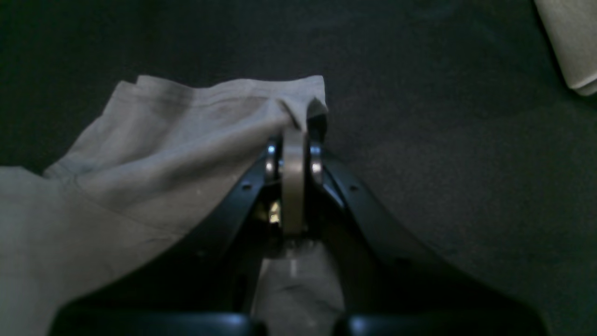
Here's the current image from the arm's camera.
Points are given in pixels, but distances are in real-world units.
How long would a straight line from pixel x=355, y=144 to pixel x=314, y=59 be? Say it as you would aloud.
Seven centimetres
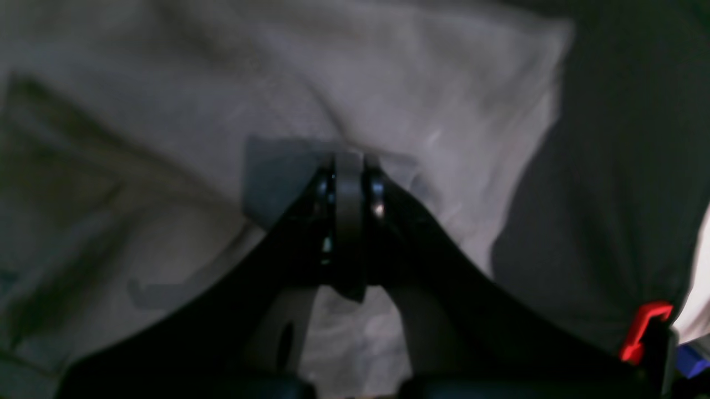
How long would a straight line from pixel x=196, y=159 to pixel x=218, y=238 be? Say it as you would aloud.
Four centimetres
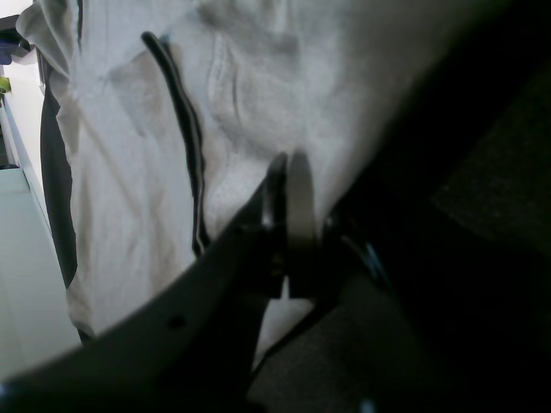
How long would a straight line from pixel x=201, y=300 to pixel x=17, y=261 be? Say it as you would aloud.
Ninety-two centimetres
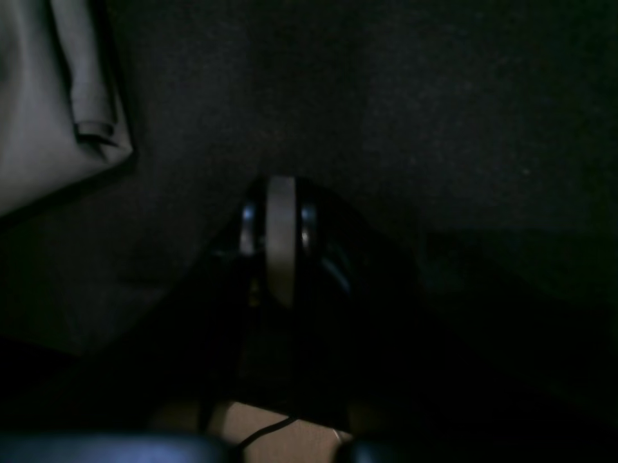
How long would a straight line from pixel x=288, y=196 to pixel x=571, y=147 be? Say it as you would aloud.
Seven centimetres
